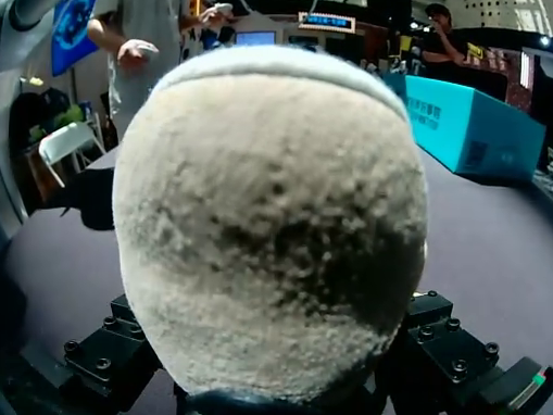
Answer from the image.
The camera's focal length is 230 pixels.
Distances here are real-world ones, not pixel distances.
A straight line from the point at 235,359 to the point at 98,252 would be 182 millimetres long.
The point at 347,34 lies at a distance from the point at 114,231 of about 6919 millimetres.
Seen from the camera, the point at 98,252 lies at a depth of 152 millimetres.
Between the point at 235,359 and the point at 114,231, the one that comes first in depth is the point at 235,359.
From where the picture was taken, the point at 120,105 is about 646 millimetres away.
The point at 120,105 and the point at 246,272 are 923 millimetres apart.
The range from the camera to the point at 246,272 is 42 millimetres.
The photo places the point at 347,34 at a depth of 4742 millimetres.
